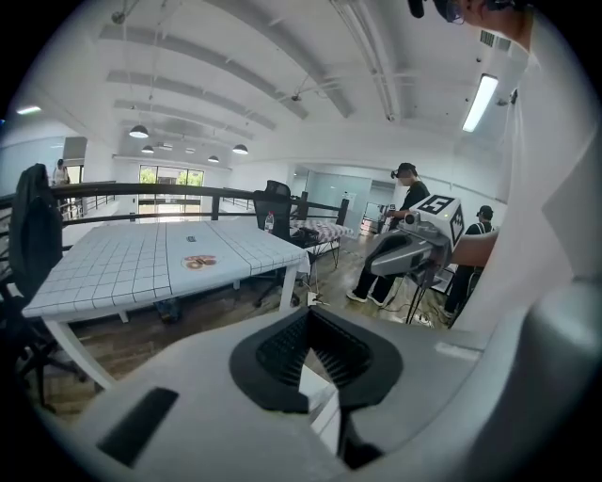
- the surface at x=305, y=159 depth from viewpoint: 13ft
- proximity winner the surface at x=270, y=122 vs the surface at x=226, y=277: The surface at x=226, y=277
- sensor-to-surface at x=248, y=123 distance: 13ft
